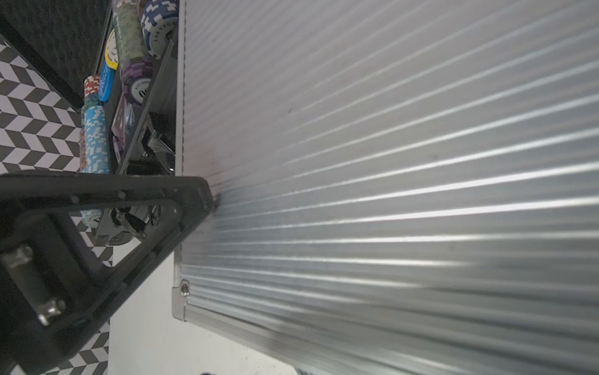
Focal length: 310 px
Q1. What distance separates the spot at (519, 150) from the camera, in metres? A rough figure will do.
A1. 0.07 metres

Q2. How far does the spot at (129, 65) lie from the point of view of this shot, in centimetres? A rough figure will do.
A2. 25 centimetres

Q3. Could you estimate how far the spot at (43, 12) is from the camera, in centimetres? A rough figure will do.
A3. 44 centimetres

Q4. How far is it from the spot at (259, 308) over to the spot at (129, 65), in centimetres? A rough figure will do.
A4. 24 centimetres

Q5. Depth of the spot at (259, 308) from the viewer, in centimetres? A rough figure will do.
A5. 11 centimetres

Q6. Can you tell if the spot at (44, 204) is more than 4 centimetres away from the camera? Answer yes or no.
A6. yes

